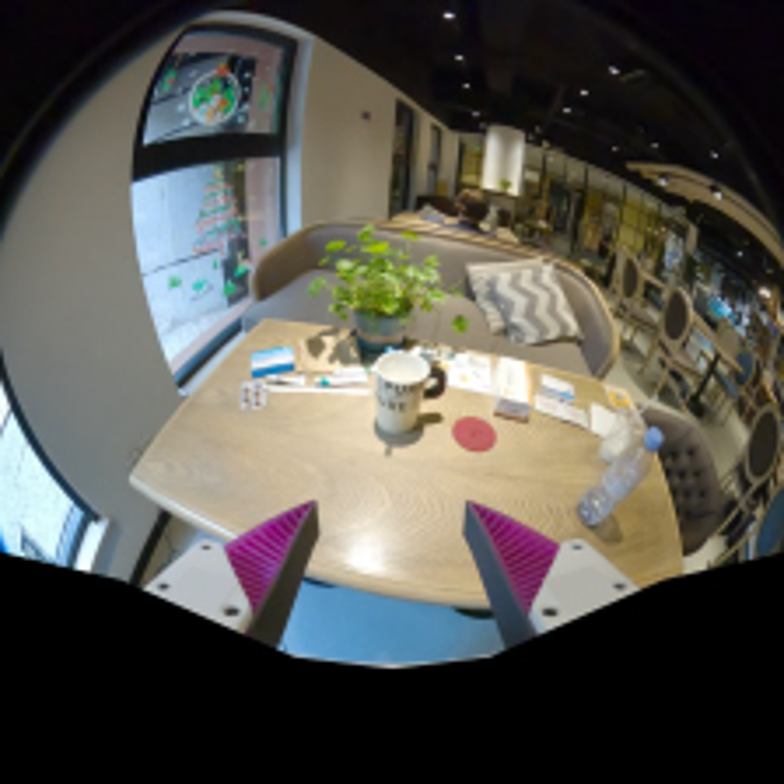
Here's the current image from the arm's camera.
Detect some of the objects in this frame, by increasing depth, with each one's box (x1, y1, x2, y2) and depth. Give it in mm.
- clear plastic bottle: [578, 427, 665, 528]; 346 mm
- white mug: [374, 350, 448, 434]; 558 mm
- red round coaster: [452, 416, 497, 452]; 588 mm
- white card: [238, 382, 266, 410]; 623 mm
- white card: [497, 357, 528, 402]; 635 mm
- white card: [592, 402, 616, 438]; 636 mm
- potted green plant: [308, 224, 458, 350]; 643 mm
- white card: [536, 396, 588, 427]; 668 mm
- blue and white box: [252, 346, 294, 378]; 668 mm
- white card: [539, 374, 574, 399]; 699 mm
- white card: [448, 354, 494, 392]; 749 mm
- zigzag patterned pillow: [490, 266, 581, 343]; 1286 mm
- zigzag patterned pillow: [466, 256, 542, 336]; 1437 mm
- grey sofa: [242, 220, 620, 378]; 1471 mm
- white cylindrical lamp: [483, 126, 525, 196]; 3526 mm

